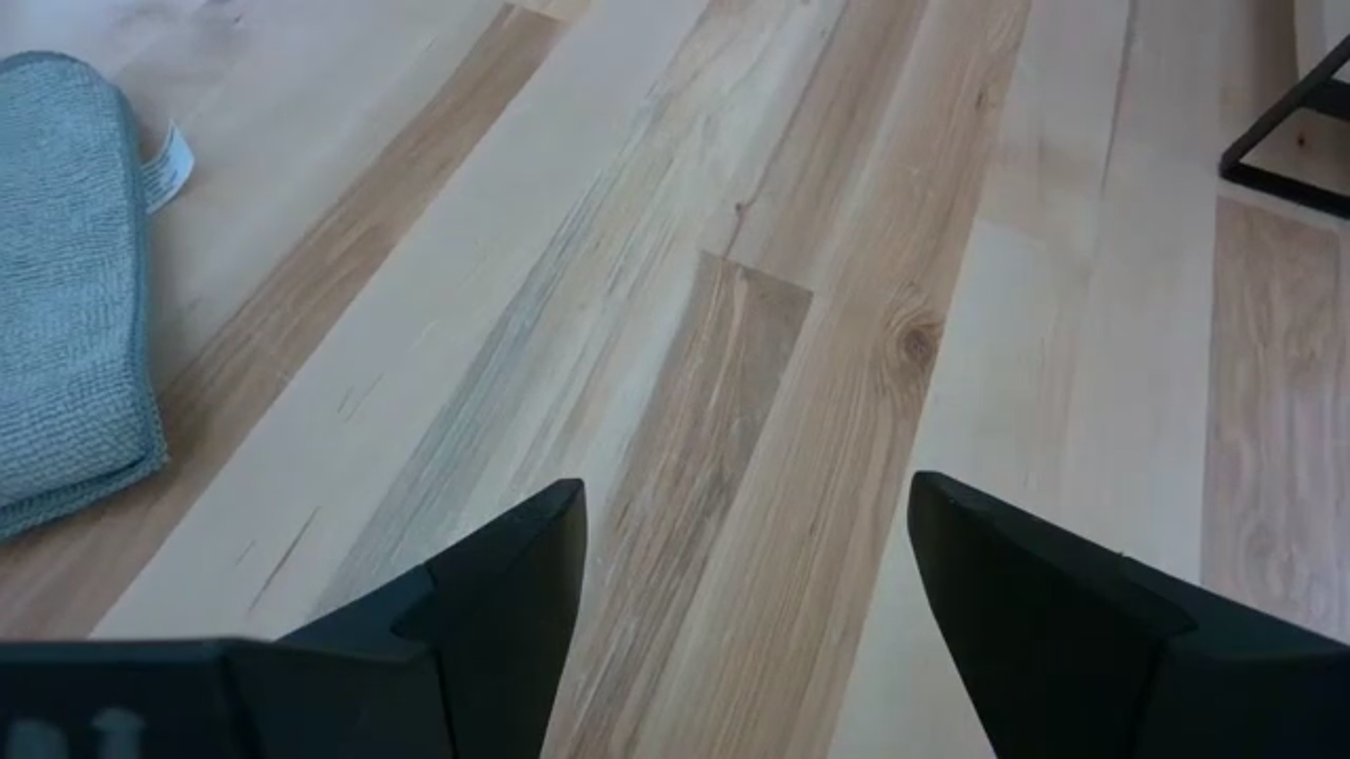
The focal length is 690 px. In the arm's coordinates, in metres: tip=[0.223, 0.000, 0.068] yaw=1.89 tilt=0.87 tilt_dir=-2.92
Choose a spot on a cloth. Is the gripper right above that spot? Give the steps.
Cloth: pixel (64, 317)
Going straight down, the gripper lands at: (685, 609)
Gap right in the image ≈ -0.172 m
Gap up in the image ≈ 0.069 m
Image right, in the arm's axes = (cos(yaw), sin(yaw)) = (cos(1.89), sin(1.89)) = (-0.314, 0.949)
Image up, in the arm's axes = (-sin(yaw), cos(yaw)) = (-0.949, -0.314)
Move = gap right × image right + gap up × image up = -0.172 × (-0.314, 0.949) + 0.069 × (-0.949, -0.314) = (-0.011, -0.185) m
Target = tip + move = (0.223, 0.000) + (-0.011, -0.185) = (0.212, -0.185) m
Distance to move = √((-0.011)² + (-0.185)²) = 0.185 m
Lined up (within 0.02 m)? 0.185 ≥ 0.02, so no
